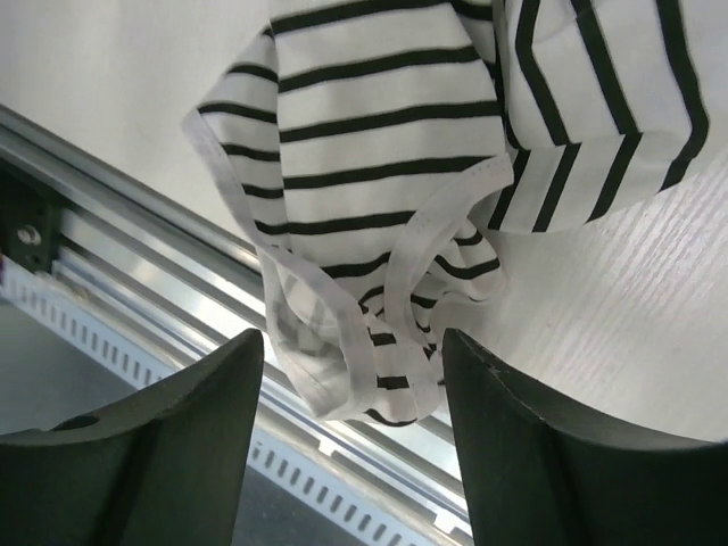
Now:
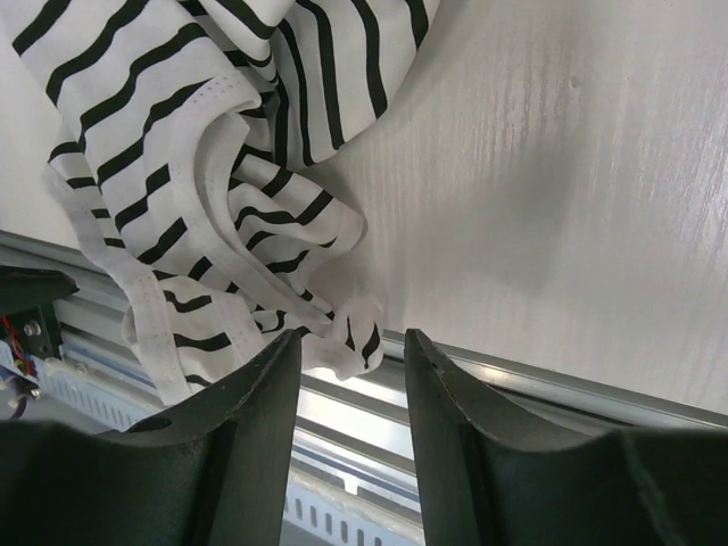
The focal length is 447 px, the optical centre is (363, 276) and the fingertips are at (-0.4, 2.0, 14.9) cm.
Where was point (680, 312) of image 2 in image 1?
out of view
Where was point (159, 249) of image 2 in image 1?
[356, 270]
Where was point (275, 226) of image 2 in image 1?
[452, 279]
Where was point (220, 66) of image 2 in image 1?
[501, 148]
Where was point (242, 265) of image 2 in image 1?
[401, 298]
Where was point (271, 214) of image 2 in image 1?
[458, 269]
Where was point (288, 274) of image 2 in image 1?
[424, 309]
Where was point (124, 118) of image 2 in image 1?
[365, 142]
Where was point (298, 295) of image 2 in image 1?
[419, 326]
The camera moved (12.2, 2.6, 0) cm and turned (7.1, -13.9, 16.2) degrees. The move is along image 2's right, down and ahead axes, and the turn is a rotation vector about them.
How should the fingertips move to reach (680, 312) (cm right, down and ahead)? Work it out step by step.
Match in image 1: out of view, so can't triangulate
Depth ≈ 14.6 cm
Right of the camera = (x - centre x) * depth / focal length = (680 - 363) * 14.6 / 447 = 10.4 cm
Down from the camera = (y - centre y) * depth / focal length = (312 - 276) * 14.6 / 447 = 1.2 cm
Offset = (right, down, depth) - fingertips = (10.4, 1.2, 14.6) - (-0.4, 2.0, 14.9) = (10.8, -0.8, -0.3) cm
Between the fingers? no
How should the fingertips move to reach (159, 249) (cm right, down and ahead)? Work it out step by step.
Match in image 1: (356, 270)
Lens distortion: small
Without the rotation = (356, 270) rotated by (-7.1, 13.9, -16.2) degrees = (472, 312)
Disparity in x = 472 - 159 = 313 px
Pixels from centre = 472 - 363 = 109 px
Depth = (focal length * move right - pixels from centre * move ahead) / disparity = (447 * 12.2 - 109 * 0) / 313 = (5453.4 - 0) / 313 = 5453.4 / 313 = 17.4 cm
Right of the camera = (x - centre x) * depth / focal length = (159 - 363) * 17.4 / 447 = -7.9 cm
Down from the camera = (y - centre y) * depth / focal length = (249 - 276) * 17.4 / 447 = -1.1 cm
Offset = (right, down, depth) - fingertips = (-7.9, -1.1, 17.4) - (-0.4, 2.0, 14.9) = (-7.5, -3.1, 2.5) cm
Between the fingers? no
